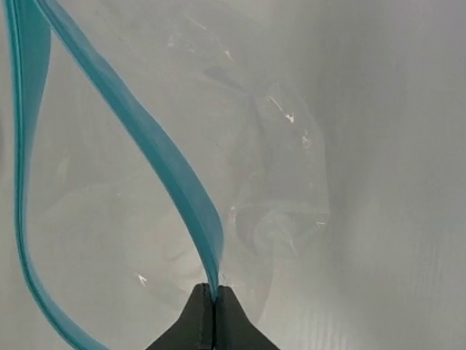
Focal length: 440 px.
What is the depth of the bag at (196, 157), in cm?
37.3
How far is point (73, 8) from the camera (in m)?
0.341
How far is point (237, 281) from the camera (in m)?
0.342
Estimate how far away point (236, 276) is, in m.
0.342
